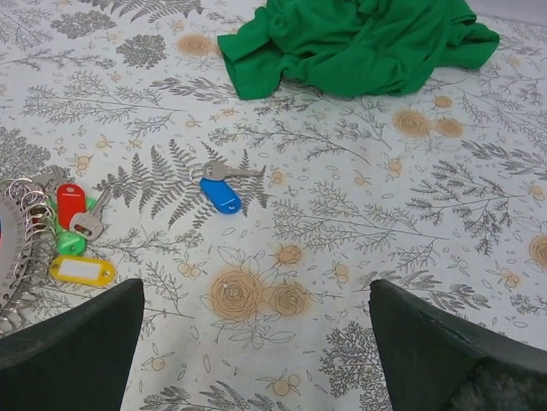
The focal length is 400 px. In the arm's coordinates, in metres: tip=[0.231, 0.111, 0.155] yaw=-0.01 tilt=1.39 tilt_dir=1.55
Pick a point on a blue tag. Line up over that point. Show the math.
Blue tag: at (219, 193)
Where the gripper would land: (250, 373)
Gap right in the image: about -0.029 m
Gap up in the image: about 0.154 m
Image right, in the arm's axes = (cos(yaw), sin(yaw)) = (cos(-0.01), sin(-0.01)) = (1.000, -0.010)
Image up, in the arm's axes = (-sin(yaw), cos(yaw)) = (0.010, 1.000)
Move = gap right * image right + gap up * image up = -0.029 * (1.000, -0.010) + 0.154 * (0.010, 1.000) = (-0.027, 0.154) m
Goal = tip + move = (0.231, 0.111) + (-0.027, 0.154) = (0.204, 0.265) m
Length of the move = sqrt((-0.027)^2 + 0.154^2) = 0.156 m
Lined up already (within 0.02 m)? 0.156 >= 0.02, so no
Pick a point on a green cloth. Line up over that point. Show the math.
Green cloth: at (347, 44)
Where the gripper would land: (250, 373)
Gap right in the image: about 0.101 m
Gap up in the image: about 0.328 m
Image right, in the arm's axes = (cos(yaw), sin(yaw)) = (cos(-0.01), sin(-0.01)) = (1.000, -0.010)
Image up, in the arm's axes = (-sin(yaw), cos(yaw)) = (0.010, 1.000)
Move = gap right * image right + gap up * image up = 0.101 * (1.000, -0.010) + 0.328 * (0.010, 1.000) = (0.104, 0.327) m
Goal = tip + move = (0.231, 0.111) + (0.104, 0.327) = (0.335, 0.438) m
Length of the move = sqrt(0.104^2 + 0.327^2) = 0.343 m
Lined up already (within 0.02 m)? 0.343 >= 0.02, so no
